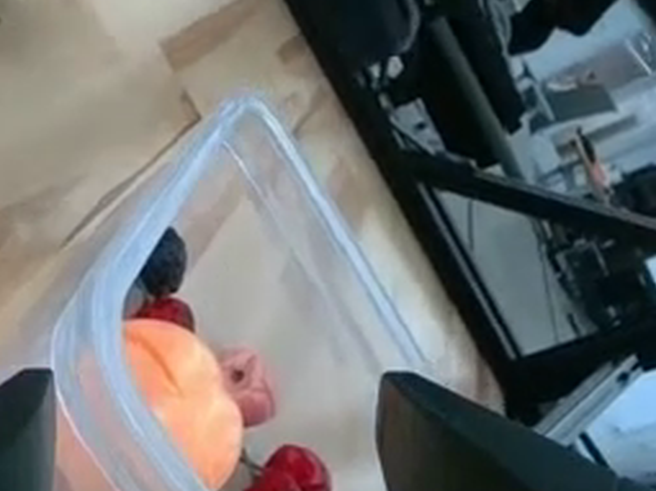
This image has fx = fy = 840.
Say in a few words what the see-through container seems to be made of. Clear plastic
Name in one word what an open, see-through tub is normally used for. Storage
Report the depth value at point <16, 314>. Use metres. 0.233 meters
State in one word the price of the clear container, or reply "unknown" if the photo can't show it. Unknown
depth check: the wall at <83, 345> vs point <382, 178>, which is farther point <382, 178>
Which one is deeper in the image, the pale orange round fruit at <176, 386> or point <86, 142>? point <86, 142>
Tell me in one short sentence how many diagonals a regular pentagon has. A regular pentagon has five diagonals.
